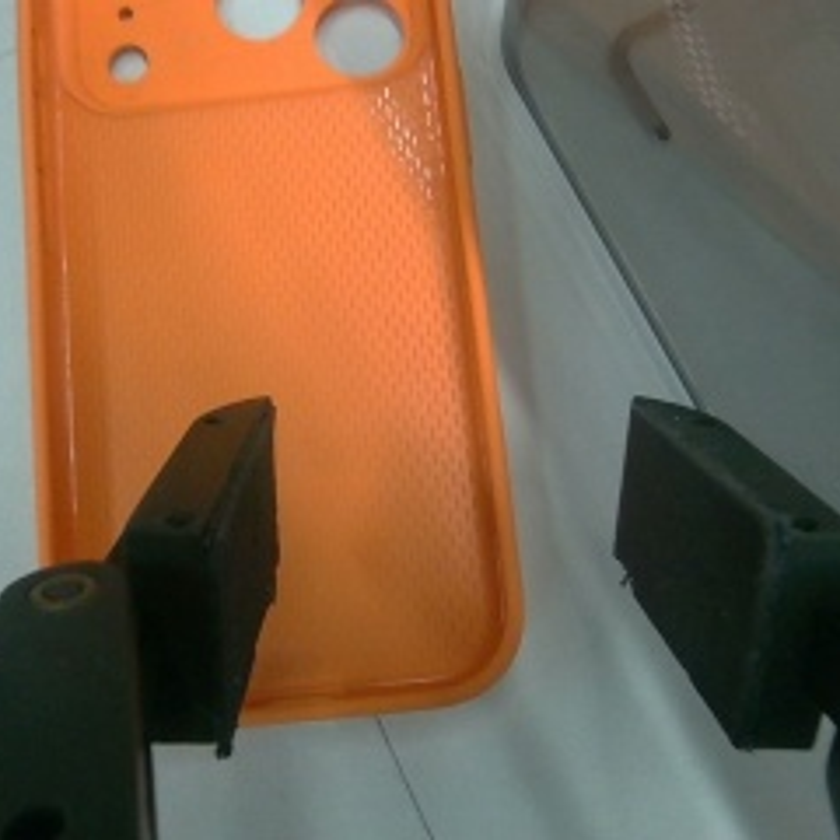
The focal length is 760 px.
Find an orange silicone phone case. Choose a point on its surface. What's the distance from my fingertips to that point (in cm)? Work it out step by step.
Where the fingertips would meet: at (440, 463), depth: about 11.2 cm
Orange silicone phone case: at (250, 201), depth: about 13.7 cm
Forward = object depth - fingertip depth = 13.7 - 11.2 = 2.5 cm
Right of the fingertips: about -3.2 cm
Down from the fingertips: about -4.6 cm
Straight-line distance = sqrt(forward^2 + right^2 + down^2) = sqrt(2.5^2 + (-3.2)^2 + (-4.6)^2) = 6.1 cm
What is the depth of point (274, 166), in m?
0.138
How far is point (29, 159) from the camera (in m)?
0.132
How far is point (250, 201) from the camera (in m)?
0.137
